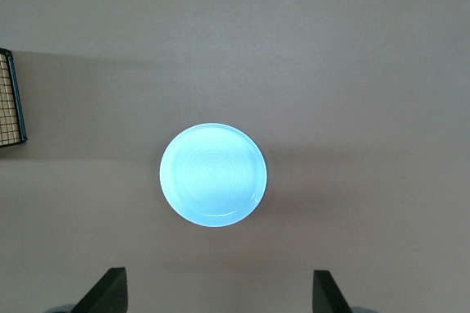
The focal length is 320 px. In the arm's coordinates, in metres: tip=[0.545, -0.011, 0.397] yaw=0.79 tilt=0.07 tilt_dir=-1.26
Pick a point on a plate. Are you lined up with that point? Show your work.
Plate: pixel (213, 174)
Spot straight below the gripper: (243, 156)
Offset right in the image ≈ -0.053 m
Offset up in the image ≈ -0.033 m
Image right, in the arm's axes = (cos(yaw), sin(yaw)) = (cos(0.79), sin(0.79)) = (0.704, 0.710)
Image up, in the arm's axes = (-sin(yaw), cos(yaw)) = (-0.710, 0.704)
Move = offset right × image right + offset up × image up = -0.053 × (0.704, 0.710) + (-0.033) × (-0.710, 0.704) = (-0.014, -0.061) m
Goal = tip + move = (0.545, -0.011) + (-0.014, -0.061) = (0.531, -0.072) m
Distance to move = √((-0.014)² + (-0.061)²) = 0.063 m
Lined up (within 0.02 m)? 0.063 ≥ 0.02, so no
